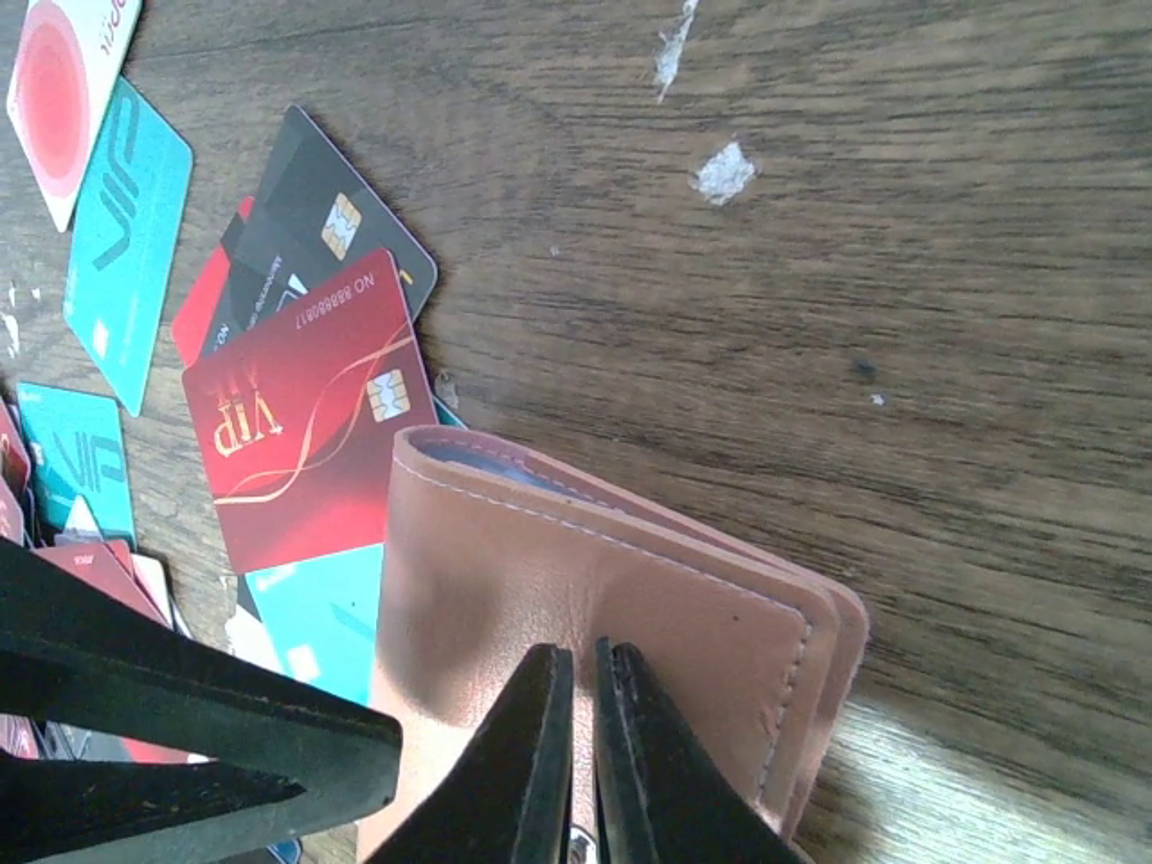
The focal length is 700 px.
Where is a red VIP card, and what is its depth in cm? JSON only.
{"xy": [301, 404], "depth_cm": 15.3}
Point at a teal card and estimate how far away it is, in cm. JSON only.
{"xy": [130, 207], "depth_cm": 19.0}
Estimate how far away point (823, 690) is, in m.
0.08
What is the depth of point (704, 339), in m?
0.10
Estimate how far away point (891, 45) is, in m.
0.08
